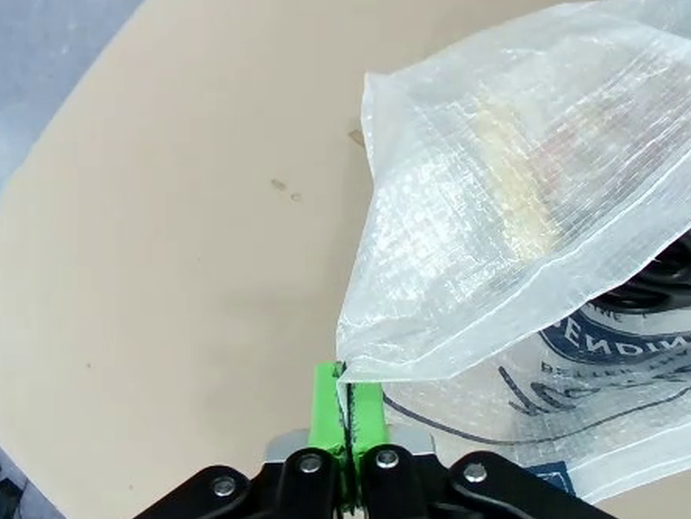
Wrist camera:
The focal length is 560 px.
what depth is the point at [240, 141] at Roughly 35.9 centimetres
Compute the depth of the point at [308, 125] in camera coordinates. Roughly 35.3 centimetres
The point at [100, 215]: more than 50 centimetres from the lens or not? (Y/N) N
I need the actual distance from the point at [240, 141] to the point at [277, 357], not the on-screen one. Roughly 14.2 centimetres
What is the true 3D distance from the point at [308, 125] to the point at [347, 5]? Roughly 8.5 centimetres
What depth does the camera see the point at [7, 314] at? Roughly 38.7 centimetres
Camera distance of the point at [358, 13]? Roughly 34.6 centimetres
